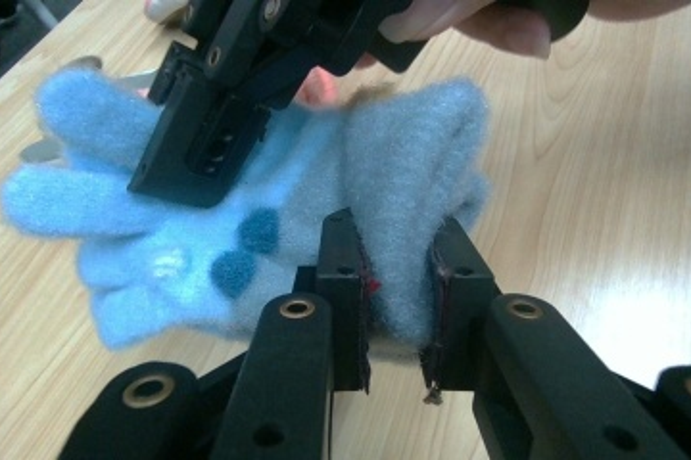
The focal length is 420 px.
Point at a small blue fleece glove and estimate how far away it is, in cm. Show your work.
Position in the image: (185, 265)
Opposite edges: (2, 206), (472, 220)
Span in pixels = √((472 - 2)² + (220 - 206)²) = 470 px
Physical span ≈ 12.4 cm
Depth = focal length × physical span / span in pixels = 420 × 12.4 / 470 = 11.1 cm
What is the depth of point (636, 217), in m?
0.209
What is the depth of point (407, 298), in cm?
8.1
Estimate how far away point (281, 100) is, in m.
0.102
